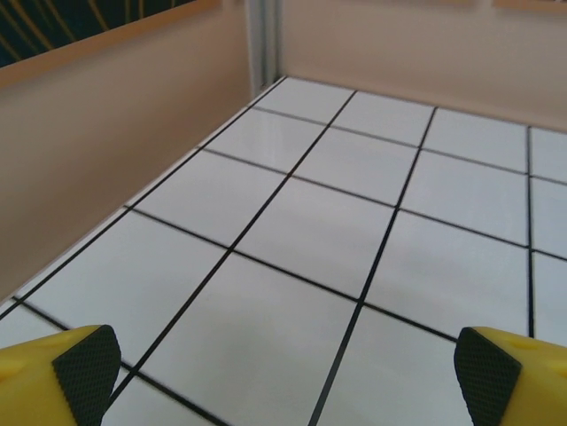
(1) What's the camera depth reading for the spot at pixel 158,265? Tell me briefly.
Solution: Looks like 25.0cm.
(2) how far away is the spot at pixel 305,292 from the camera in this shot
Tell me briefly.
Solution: 23.3cm from the camera.
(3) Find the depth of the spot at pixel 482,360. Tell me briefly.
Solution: The spot at pixel 482,360 sits about 8.2cm away.
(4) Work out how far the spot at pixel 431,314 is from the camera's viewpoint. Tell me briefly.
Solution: Close to 22.1cm.
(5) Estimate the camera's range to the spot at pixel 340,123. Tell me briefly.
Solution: Approximately 39.4cm.
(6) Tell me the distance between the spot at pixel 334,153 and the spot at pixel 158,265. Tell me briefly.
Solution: They're about 19.9cm apart.
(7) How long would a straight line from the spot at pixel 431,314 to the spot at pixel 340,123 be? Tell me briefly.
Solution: I'd say 24.1cm.
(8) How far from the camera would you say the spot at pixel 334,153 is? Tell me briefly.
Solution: The depth is 35.2cm.
